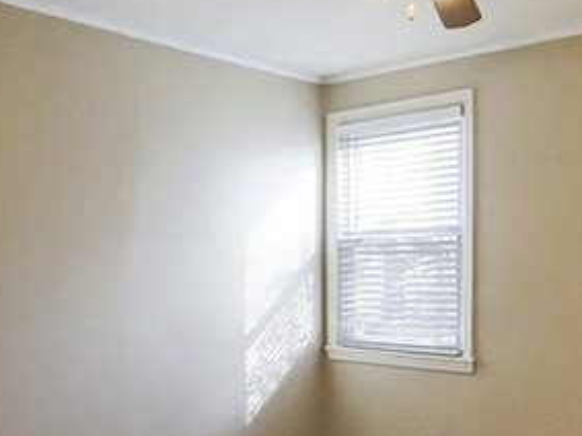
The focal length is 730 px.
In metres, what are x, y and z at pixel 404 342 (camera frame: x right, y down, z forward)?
(0.64, 0.71, 4.05)

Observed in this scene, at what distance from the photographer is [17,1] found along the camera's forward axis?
3.30 metres

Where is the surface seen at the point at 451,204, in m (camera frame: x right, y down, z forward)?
(0.87, -0.07, 3.85)

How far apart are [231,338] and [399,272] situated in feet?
3.25

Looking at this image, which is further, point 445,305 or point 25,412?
point 445,305

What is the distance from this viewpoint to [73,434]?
3.39 meters

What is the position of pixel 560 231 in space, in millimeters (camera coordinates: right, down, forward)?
(1310, 61, 3374)

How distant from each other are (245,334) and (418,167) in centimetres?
132

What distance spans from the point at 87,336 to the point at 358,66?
2.03m

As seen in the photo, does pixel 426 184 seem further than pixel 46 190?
Yes

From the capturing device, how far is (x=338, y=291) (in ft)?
14.4

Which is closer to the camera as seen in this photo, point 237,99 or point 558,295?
point 558,295

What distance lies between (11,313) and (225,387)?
117 centimetres

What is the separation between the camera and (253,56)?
4053 mm

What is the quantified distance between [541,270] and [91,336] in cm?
213

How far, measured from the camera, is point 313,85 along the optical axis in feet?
14.7

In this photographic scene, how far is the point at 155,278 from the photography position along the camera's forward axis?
3.69 m

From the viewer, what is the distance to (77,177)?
3.45 m

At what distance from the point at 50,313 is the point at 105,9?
4.38 ft

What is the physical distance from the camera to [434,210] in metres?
3.92

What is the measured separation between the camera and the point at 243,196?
13.4 ft
